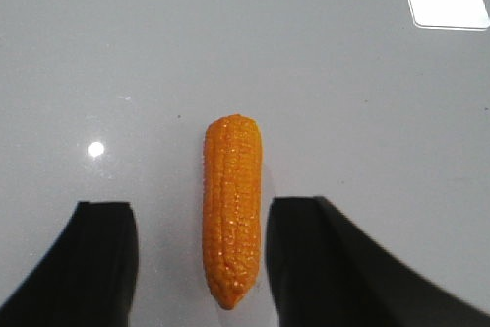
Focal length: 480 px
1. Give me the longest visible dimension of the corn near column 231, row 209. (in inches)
approximately 5.3 inches
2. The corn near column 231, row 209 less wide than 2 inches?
yes
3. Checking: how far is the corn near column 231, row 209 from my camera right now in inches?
approximately 12.5 inches
